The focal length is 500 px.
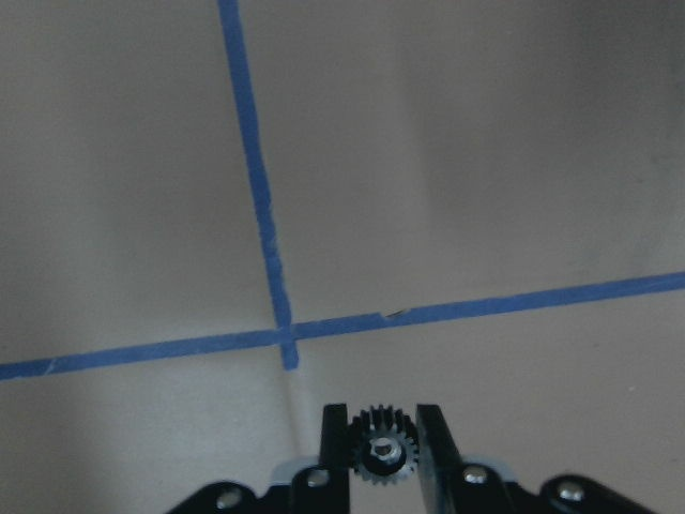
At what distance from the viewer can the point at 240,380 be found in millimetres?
290

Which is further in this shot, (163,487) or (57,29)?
(163,487)

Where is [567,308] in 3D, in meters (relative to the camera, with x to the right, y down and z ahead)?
(0.125, 0.029, 0.279)

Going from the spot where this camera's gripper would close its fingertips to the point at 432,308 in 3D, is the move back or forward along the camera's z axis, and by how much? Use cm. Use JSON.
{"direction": "forward", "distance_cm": 12.0}

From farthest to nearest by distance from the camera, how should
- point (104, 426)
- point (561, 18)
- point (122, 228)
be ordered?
point (104, 426)
point (122, 228)
point (561, 18)

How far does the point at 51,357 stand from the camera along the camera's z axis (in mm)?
289

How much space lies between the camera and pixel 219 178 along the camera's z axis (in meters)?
0.27

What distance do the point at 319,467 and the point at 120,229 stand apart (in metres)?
0.20

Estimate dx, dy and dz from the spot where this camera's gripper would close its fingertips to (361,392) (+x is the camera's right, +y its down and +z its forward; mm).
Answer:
(-2, 21, 131)

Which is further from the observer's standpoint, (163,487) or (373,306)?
(163,487)

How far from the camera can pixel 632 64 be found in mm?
252

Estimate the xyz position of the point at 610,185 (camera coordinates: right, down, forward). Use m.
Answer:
(0.142, -0.038, 0.265)

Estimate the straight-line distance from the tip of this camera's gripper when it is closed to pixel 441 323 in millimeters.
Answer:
131

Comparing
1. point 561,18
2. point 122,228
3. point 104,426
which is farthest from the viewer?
point 104,426

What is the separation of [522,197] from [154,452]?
0.855ft

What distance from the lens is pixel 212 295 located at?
280 millimetres

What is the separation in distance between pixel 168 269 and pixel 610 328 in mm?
251

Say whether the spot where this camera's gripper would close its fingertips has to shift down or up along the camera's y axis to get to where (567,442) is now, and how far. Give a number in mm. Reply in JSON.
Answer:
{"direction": "down", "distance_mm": 53}

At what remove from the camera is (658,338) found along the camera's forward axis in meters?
0.28

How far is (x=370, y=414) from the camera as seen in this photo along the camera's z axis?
0.15 metres

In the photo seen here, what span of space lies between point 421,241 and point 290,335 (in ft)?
0.30

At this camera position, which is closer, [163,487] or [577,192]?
[577,192]

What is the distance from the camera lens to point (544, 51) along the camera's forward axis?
0.826 feet

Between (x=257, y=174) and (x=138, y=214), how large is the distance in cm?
6.9

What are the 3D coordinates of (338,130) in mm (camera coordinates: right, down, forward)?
(-3, -66, 261)

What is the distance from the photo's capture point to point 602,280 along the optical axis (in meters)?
0.28

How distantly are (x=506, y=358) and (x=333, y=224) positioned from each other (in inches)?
4.95
